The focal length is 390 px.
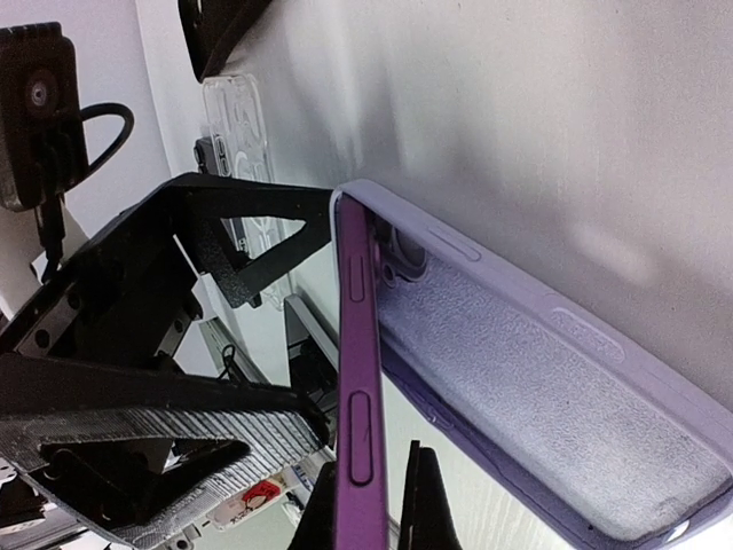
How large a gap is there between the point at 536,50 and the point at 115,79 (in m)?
0.629

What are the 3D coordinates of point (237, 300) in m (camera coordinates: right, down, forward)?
(-0.058, 0.012, 0.185)

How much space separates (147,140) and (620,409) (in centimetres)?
64.8

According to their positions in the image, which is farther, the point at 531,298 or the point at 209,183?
the point at 209,183

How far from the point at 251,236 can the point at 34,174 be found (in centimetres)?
18.9

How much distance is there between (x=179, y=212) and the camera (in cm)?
15.8

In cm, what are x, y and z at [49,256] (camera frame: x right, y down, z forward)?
(-10.8, -0.7, 10.9)

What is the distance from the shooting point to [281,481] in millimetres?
786

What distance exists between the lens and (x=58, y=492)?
0.068 m

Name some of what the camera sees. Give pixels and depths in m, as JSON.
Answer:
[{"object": "phone case", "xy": [538, 401], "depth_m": 0.105}]

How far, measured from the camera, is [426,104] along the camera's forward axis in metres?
0.100

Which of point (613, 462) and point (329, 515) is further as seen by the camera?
point (613, 462)

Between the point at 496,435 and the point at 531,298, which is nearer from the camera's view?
the point at 531,298

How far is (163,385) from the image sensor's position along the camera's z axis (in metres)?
0.066

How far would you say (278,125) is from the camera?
0.180 metres

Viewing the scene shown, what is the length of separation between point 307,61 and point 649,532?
20.3 centimetres

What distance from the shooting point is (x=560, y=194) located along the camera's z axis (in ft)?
0.256

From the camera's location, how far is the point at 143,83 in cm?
49.9
